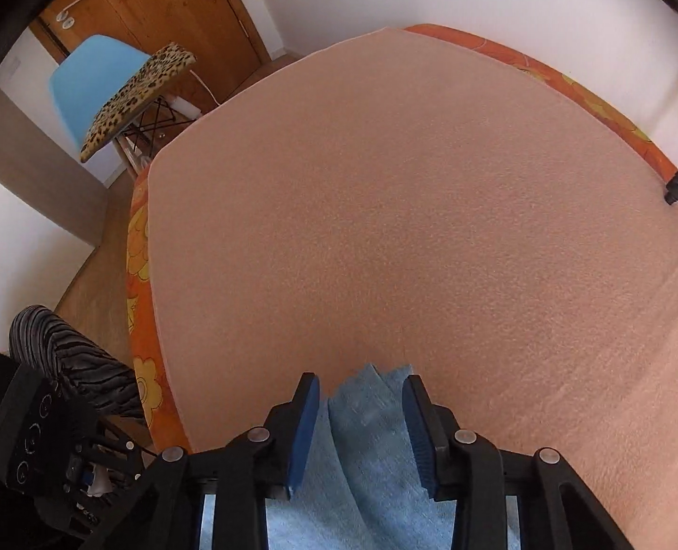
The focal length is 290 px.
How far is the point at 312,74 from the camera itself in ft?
1.14

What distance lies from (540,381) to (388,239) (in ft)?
0.44

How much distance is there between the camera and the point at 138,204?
0.35m

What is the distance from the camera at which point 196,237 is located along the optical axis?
254 millimetres

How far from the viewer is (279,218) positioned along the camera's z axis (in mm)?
230

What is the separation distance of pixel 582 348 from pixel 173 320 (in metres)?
0.31

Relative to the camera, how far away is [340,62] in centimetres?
34.6

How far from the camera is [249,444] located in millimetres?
69

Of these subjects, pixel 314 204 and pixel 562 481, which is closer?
pixel 562 481

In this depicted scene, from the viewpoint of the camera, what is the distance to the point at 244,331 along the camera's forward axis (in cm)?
19.6

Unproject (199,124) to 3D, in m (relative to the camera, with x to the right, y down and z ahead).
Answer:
(-0.230, -0.250, 0.388)

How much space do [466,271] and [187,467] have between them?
0.17m

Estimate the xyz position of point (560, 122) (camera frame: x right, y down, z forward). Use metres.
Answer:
(0.220, -0.166, 0.200)

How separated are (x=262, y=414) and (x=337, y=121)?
0.895ft

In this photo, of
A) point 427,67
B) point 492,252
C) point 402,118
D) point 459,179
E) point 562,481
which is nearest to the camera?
point 562,481

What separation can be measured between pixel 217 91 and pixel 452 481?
1.68 metres

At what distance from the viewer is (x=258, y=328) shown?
0.636 ft

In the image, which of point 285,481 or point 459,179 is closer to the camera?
point 285,481

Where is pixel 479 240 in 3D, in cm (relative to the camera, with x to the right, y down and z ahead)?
(9.2, -2.5, 17.5)

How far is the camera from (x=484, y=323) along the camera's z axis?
0.15 meters

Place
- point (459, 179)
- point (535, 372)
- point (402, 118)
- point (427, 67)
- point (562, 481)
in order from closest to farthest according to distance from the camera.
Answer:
1. point (562, 481)
2. point (535, 372)
3. point (459, 179)
4. point (402, 118)
5. point (427, 67)

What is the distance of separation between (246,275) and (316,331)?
2.95 inches
